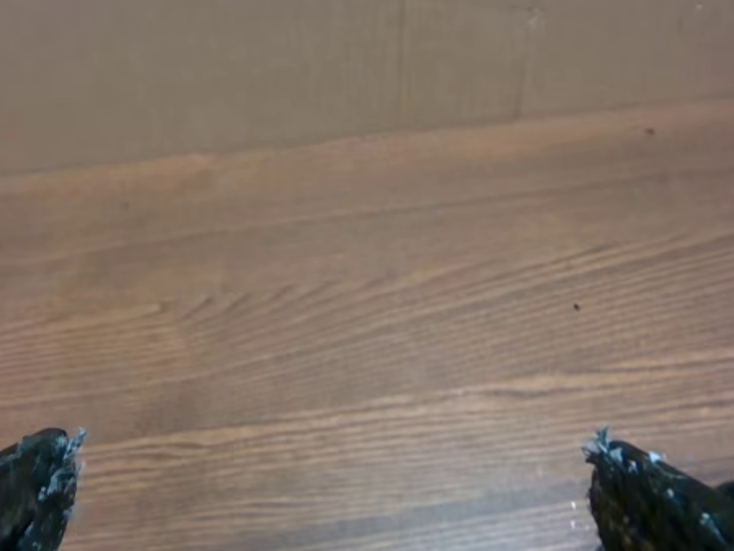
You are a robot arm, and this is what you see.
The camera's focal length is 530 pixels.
the point at column 152, row 165 or the point at column 690, row 285 farther away: The point at column 152, row 165
the point at column 728, row 89 rearward offset from the point at column 177, row 183: 142 mm
the point at column 453, row 144/the point at column 179, row 237 closer to camera: The point at column 179, row 237
Euclidean distance the point at column 152, row 165 to the point at column 453, row 144: 334 mm
measured distance the point at column 177, row 183 to the point at column 690, row 285: 472 mm
